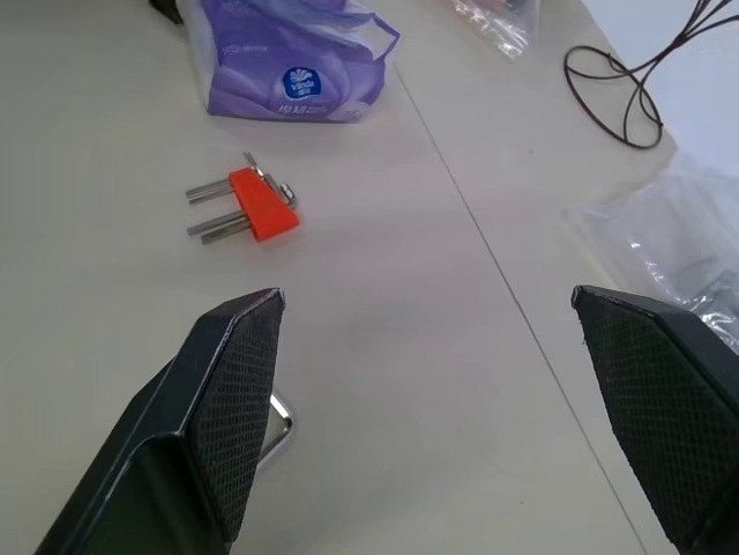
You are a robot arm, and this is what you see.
**how far between the spot at (572, 56) and the spot at (513, 327)
Use mm. Roughly is fine.**
~430mm.

**Tell me the distance from the viewpoint to the spot at (513, 327). Use mm. Roughly is fine.**
~347mm.

**How far from the camera would you say the spot at (713, 213) is? Use mm. Roughly is fine.**
~484mm.

